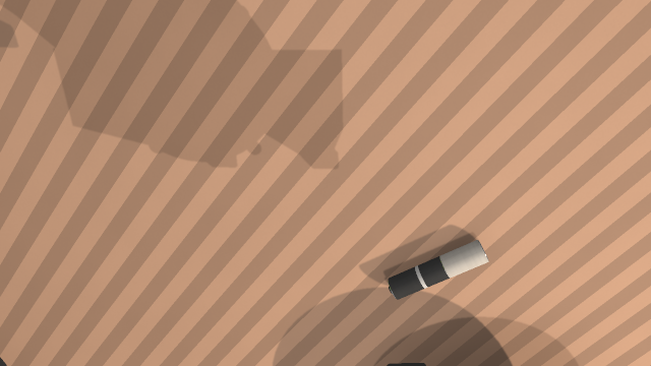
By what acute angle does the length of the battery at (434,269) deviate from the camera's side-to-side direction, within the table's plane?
30 deg
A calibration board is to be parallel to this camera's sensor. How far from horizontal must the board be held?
24 deg
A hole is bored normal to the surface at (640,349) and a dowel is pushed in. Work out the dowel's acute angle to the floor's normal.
0 deg
